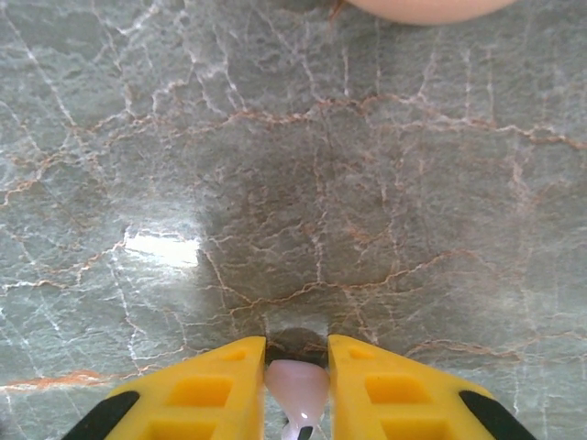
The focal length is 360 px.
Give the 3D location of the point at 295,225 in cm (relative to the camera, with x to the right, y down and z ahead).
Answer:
(0.0, 0.2, 7.8)

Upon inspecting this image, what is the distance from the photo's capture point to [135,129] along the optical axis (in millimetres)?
71

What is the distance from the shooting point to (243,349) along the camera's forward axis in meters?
0.08

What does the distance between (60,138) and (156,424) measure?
0.06 metres

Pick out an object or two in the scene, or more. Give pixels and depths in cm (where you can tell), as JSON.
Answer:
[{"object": "small pale earbud", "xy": [296, 387], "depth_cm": 8.8}, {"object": "round pale pink case", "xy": [422, 7]}]

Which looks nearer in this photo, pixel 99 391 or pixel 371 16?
pixel 371 16

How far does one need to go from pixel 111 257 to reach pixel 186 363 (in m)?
0.03

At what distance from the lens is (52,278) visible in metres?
0.09

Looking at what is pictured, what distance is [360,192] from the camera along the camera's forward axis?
0.245 feet

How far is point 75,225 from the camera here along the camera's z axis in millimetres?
80

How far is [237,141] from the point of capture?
0.234 ft

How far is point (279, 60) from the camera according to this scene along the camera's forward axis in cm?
6.5

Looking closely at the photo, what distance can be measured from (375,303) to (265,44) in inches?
2.42

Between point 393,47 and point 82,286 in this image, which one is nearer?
point 393,47

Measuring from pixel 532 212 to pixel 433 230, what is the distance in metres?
0.02

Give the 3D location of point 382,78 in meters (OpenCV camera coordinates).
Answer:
(0.016, -0.026, 0.066)

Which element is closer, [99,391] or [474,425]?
[474,425]

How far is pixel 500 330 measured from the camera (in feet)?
0.29
